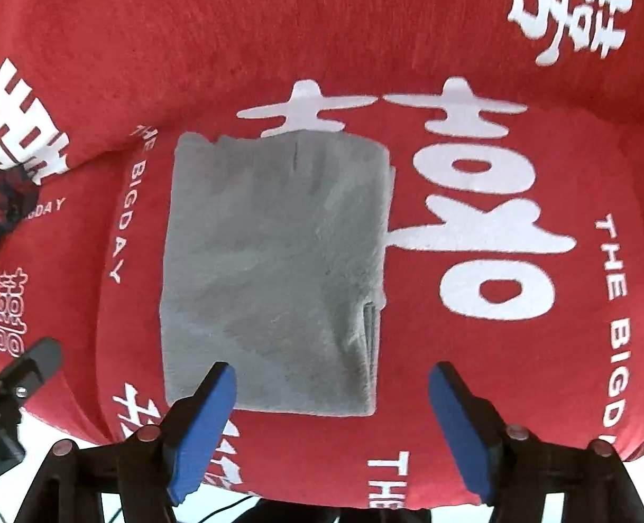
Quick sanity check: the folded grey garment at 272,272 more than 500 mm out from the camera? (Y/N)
N
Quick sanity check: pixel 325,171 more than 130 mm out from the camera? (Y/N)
Y
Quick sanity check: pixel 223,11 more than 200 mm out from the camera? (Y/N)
Y
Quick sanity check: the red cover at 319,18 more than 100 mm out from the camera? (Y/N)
Y
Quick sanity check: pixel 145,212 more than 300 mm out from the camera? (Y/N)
Y
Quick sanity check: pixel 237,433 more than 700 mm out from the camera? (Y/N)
N
